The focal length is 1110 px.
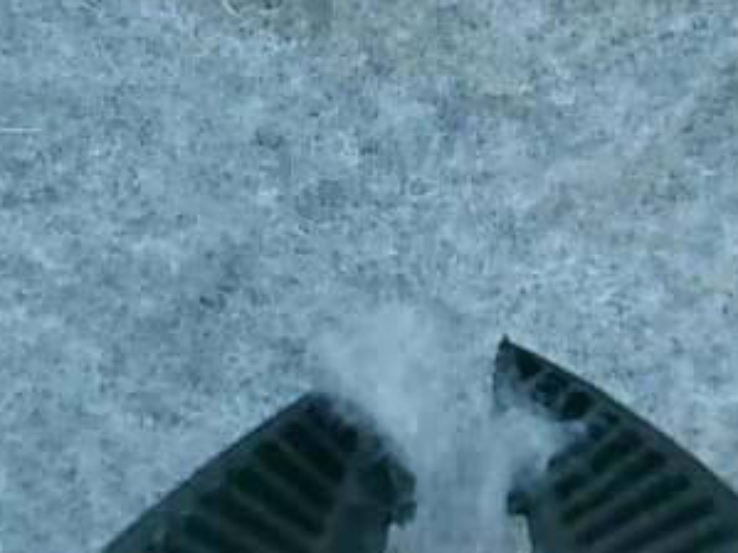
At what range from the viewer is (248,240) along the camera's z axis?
13.9 cm

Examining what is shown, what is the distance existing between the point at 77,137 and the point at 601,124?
0.065 m

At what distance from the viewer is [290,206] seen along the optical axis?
138mm

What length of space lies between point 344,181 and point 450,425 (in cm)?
3.2

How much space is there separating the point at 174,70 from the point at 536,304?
0.054 m

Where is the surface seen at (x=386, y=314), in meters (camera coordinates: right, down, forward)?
(0.002, 0.005, 0.136)

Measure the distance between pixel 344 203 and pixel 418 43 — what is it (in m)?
0.022

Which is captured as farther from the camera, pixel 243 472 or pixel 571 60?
pixel 571 60

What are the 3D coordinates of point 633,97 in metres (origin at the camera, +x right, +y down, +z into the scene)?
(0.032, -0.021, 0.131)

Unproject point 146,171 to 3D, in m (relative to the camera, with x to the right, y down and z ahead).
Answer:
(-0.028, -0.013, 0.141)

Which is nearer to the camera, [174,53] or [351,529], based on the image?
[351,529]

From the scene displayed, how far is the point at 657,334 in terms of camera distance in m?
0.130

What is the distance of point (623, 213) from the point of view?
0.131 meters

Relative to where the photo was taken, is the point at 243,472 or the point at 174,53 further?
the point at 174,53

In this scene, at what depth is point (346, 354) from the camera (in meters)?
0.137

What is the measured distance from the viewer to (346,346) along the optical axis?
0.137m

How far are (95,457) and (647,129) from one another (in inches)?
3.09

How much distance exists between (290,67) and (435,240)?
28 mm

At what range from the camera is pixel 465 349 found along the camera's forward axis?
0.134 meters

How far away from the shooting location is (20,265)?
5.67 inches

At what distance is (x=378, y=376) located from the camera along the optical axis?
0.445ft
